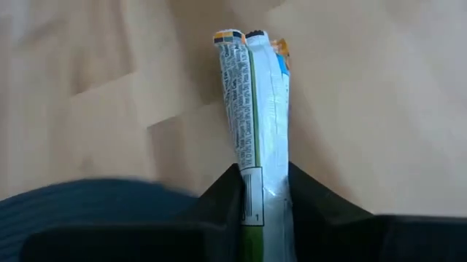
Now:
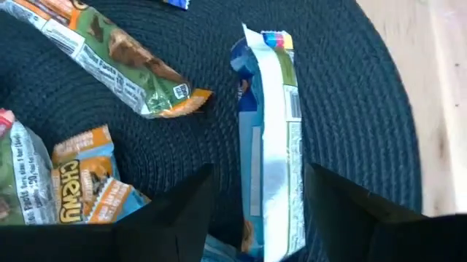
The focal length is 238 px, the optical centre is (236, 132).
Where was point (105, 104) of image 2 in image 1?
out of view
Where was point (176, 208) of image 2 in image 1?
on the gripper
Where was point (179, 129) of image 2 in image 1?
out of view
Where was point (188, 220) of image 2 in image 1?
on the gripper
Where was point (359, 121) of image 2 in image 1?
out of view
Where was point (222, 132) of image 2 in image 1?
out of view
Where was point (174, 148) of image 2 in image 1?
out of view
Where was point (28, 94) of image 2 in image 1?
out of view
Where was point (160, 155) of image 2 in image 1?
out of view
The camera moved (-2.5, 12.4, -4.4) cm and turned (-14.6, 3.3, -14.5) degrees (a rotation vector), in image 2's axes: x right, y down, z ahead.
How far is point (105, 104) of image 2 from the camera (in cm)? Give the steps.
Same point in image 1: out of view, so can't triangulate
Depth by eye: about 15.3 cm
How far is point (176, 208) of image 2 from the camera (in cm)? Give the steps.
Same point in image 1: it moves with the camera, so can't triangulate
Depth by eye: about 6.5 cm
